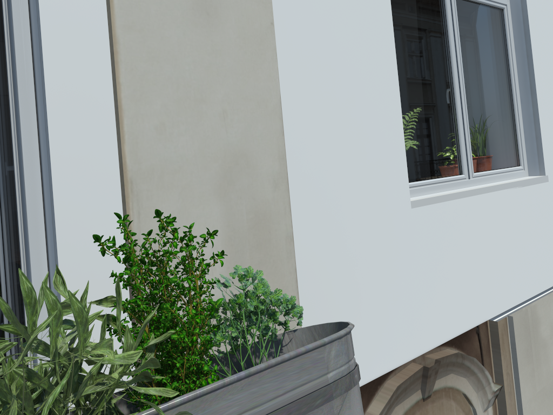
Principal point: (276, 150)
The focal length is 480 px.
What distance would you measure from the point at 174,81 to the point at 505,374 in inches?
99.9

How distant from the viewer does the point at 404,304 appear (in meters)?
2.34

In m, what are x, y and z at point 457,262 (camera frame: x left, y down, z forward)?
(-1.00, 0.62, 2.64)

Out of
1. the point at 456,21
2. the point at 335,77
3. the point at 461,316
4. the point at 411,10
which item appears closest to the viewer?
the point at 335,77

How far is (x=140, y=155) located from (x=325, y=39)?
1.07 m

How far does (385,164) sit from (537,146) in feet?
5.69

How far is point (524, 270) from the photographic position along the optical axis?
10.2ft

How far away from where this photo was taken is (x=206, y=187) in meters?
1.62

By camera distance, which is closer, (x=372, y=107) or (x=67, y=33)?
(x=67, y=33)

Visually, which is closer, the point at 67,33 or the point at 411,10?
the point at 67,33

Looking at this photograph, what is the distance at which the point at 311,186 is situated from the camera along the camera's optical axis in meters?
2.04

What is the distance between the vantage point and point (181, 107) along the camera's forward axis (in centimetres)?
159

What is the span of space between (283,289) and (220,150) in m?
0.58

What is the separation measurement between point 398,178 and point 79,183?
5.05 ft

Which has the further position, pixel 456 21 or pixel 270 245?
pixel 456 21

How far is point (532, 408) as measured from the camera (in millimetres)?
2839

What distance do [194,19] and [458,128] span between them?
1.99m

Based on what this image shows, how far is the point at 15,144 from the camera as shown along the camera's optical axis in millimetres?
1528

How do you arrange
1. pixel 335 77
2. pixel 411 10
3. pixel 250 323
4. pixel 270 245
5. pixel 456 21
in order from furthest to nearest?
pixel 456 21, pixel 411 10, pixel 335 77, pixel 270 245, pixel 250 323

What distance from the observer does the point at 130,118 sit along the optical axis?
1.48 metres

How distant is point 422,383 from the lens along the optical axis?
90.7 inches

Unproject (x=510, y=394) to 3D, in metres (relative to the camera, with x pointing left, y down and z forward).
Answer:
(-1.35, 1.41, 2.76)

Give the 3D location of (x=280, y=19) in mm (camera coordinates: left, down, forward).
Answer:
(-15, -554, 2003)
